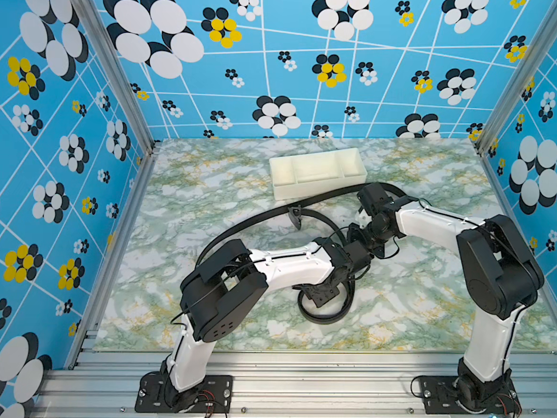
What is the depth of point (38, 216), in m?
0.75
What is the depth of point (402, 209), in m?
0.70
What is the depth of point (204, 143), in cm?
123.8
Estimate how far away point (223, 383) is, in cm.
76.1
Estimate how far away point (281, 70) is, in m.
1.05
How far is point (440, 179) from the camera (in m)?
1.14
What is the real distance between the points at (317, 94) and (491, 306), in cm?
78.5
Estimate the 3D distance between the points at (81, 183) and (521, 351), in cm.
115.5
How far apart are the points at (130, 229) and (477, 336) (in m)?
0.92
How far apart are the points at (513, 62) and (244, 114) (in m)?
0.83
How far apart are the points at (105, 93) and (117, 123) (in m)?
0.10
